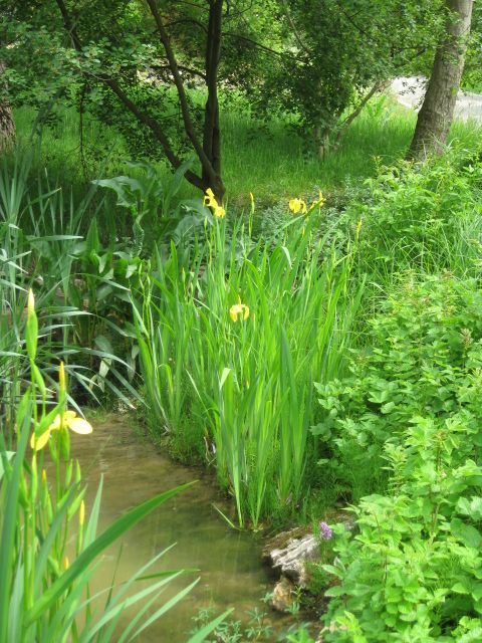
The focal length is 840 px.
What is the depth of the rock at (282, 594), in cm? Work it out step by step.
Edge pixels: (283, 576), (282, 612)
Physical span: about 12.0 cm
Span in the image = sqrt((283 - 282)^2 + (612 - 576)^2) = 36 px
Distance from the camera = focal length * physical span / span in the image = 840 * 12.0 / 36 = 280.0 cm
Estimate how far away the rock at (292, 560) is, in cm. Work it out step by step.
Edge pixels: (265, 556), (319, 556)
Physical span: about 19.3 cm
Span in the image = 319 - 265 = 54 px
Distance from the camera = focal length * physical span / span in the image = 840 * 19.3 / 54 = 300.2 cm
